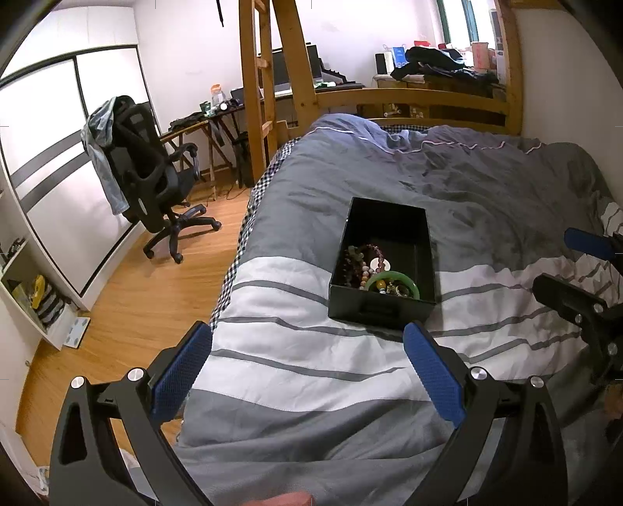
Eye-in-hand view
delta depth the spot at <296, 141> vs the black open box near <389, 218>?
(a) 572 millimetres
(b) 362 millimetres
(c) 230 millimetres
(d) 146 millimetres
(a) 572 millimetres
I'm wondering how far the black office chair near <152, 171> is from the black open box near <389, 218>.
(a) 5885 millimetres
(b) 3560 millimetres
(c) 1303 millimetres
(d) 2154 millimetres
(c) 1303 millimetres
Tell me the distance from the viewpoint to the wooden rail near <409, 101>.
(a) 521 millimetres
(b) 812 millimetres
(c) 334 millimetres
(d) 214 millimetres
(b) 812 millimetres
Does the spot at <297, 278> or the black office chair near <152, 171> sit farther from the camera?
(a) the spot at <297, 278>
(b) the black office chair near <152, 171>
(b) the black office chair near <152, 171>
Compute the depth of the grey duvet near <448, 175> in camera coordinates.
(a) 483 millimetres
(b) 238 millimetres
(a) 483 millimetres
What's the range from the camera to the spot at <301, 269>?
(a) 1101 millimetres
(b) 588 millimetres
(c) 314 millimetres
(c) 314 millimetres
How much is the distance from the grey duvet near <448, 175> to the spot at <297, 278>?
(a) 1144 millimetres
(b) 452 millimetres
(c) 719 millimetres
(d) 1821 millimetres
(b) 452 millimetres
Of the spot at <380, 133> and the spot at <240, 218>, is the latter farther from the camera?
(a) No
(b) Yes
(b) Yes
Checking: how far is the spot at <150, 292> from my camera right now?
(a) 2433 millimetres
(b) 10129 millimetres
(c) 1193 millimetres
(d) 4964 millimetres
(c) 1193 millimetres
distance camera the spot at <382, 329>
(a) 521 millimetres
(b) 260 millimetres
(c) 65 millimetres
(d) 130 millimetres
(b) 260 millimetres
